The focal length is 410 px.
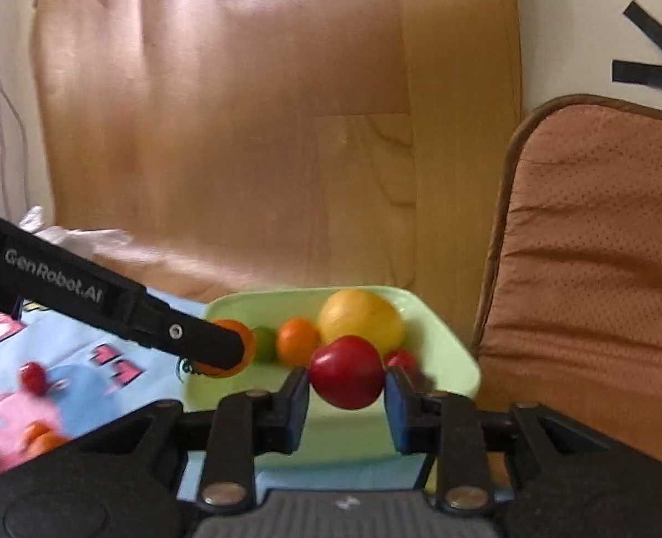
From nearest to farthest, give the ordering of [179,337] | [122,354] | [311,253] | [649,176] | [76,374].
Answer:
[179,337] → [649,176] → [76,374] → [122,354] → [311,253]

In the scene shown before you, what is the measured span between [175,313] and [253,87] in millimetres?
284

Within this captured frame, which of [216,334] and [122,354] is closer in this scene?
[216,334]

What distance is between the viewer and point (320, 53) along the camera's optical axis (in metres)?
0.316

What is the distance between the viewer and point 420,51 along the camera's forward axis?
0.279 m

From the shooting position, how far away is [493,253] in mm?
324

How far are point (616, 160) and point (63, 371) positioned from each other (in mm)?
490

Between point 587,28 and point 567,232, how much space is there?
166 mm

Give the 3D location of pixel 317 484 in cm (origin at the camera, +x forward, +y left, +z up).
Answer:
(21.0, 0.8, -12.2)

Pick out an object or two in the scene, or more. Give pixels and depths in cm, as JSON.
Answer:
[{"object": "red tomato", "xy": [346, 371], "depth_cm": 13.9}, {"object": "light green basket", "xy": [448, 344], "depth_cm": 26.5}, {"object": "yellow fruit", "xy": [362, 318], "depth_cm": 29.4}, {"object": "brown cushioned chair", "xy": [646, 283], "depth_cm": 25.6}, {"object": "wooden board", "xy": [272, 106], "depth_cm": 36.1}, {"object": "cloth", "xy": [73, 355], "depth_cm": 33.4}]

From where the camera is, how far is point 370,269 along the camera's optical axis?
1.301ft

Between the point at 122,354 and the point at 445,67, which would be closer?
the point at 445,67

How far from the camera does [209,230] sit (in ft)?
1.541

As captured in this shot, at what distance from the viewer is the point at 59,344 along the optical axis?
349mm

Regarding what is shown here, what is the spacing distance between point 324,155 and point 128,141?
11.87 inches

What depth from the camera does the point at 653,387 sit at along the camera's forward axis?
24.2cm

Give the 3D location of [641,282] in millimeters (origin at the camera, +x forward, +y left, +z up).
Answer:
(258, -246, -9)

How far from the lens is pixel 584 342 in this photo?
11.36 inches
